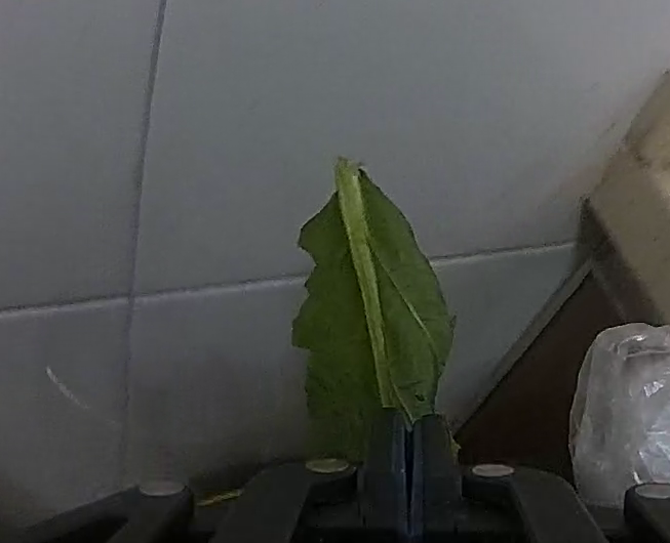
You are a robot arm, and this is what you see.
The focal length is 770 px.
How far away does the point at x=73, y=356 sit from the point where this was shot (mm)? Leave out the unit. 311
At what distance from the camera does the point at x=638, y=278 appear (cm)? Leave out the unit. 31.9
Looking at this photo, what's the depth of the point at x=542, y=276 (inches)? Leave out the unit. 15.4
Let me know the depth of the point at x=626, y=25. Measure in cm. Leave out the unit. 25.6
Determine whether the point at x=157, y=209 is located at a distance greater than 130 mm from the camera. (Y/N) Y
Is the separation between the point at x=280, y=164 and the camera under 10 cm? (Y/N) N
